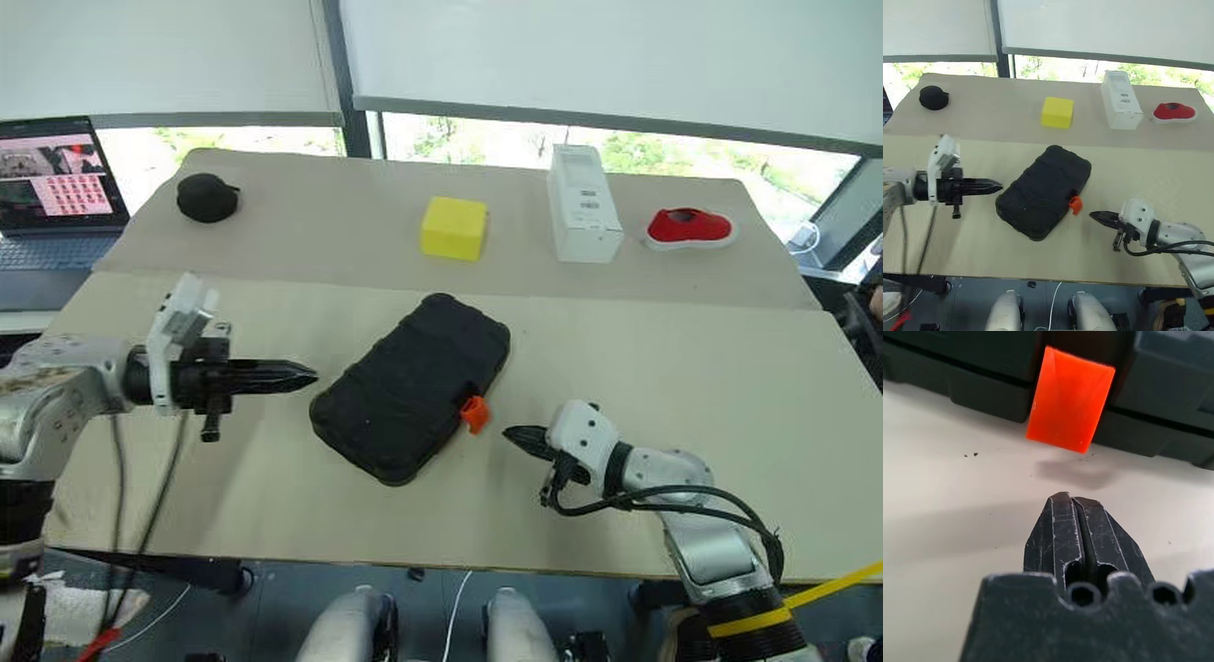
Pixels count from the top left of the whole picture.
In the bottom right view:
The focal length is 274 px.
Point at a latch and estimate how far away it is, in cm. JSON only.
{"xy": [1070, 400], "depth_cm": 11.3}
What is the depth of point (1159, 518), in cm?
13.7
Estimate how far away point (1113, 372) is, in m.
0.107
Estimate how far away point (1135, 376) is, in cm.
10.9
